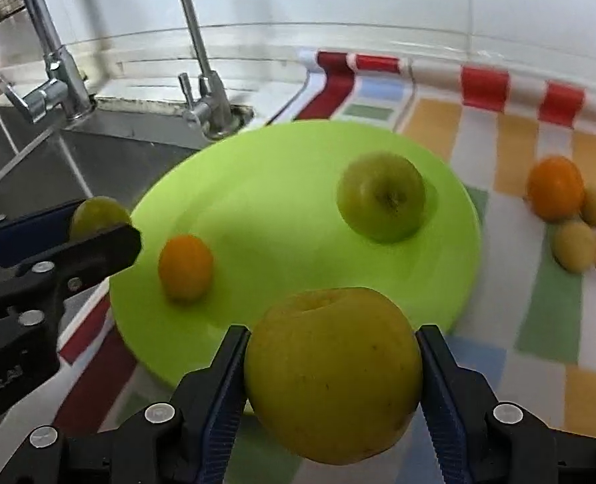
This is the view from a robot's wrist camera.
- From the camera, how far is point column 541, row 141?
- 11.2 inches
- Point column 385, row 408 is how far from the camera?
- 3.5 inches
- As seen in the photo, which lies farther from the camera: point column 141, row 357 or point column 486, row 93?
- Point column 486, row 93
- Compute the depth of point column 578, row 337 in camera coordinates.
- 6.9 inches
- How far from the camera would you say point column 352, row 93 is?
- 14.7 inches
- Range to point column 205, row 268?
- 8.7 inches
- Next, the distance between point column 486, row 93 and point column 141, row 357.
- 13.0 inches
- What's the distance between point column 541, row 141 and point column 578, row 337?
- 7.1 inches
